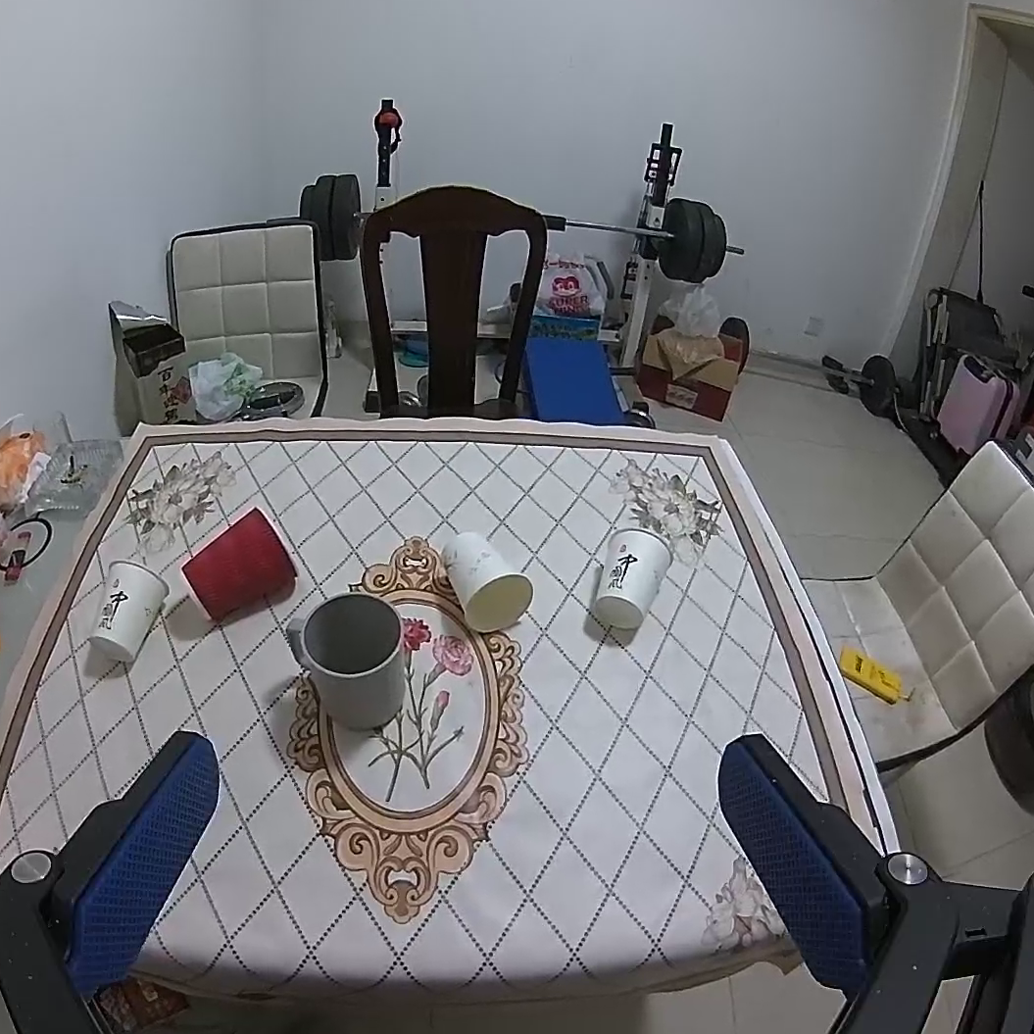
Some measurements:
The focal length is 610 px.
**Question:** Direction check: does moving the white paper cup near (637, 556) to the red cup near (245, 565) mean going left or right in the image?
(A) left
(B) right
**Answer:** (A) left

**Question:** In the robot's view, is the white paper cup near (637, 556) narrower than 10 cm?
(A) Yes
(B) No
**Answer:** (A) Yes

